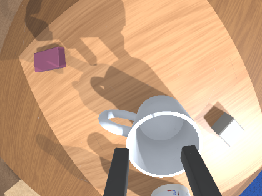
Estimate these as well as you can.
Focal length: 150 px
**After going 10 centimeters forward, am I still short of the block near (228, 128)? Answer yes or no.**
No

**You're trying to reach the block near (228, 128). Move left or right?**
To reach the block near (228, 128), the hand has to go right.

